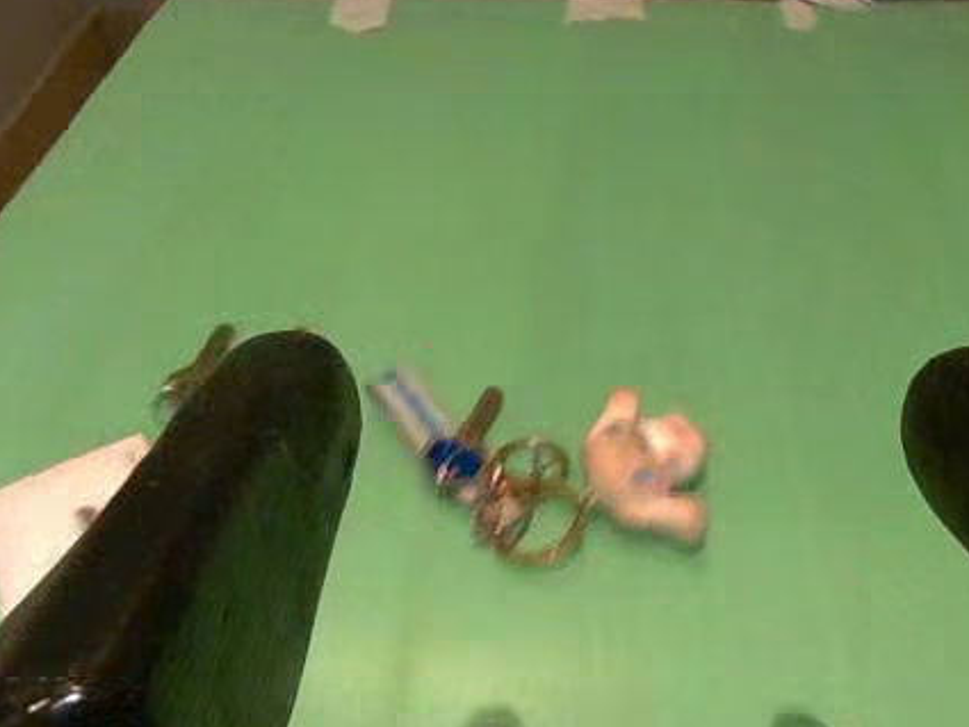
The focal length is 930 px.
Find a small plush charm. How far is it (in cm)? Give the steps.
Location: (641, 461)
Endpoints: (625, 525), (682, 416)
Size in the image = sqrt((682 - 625)^2 + (525 - 416)^2) = 123 px
Real size: about 3.7 cm
Distance from the camera = focal length * real size / size in the image = 930 * 3.7 / 123 = 28.0 cm
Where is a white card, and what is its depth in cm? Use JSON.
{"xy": [35, 518], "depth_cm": 27.9}
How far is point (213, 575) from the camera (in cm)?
6.5
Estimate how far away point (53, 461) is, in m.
0.298
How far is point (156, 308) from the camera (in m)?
0.348
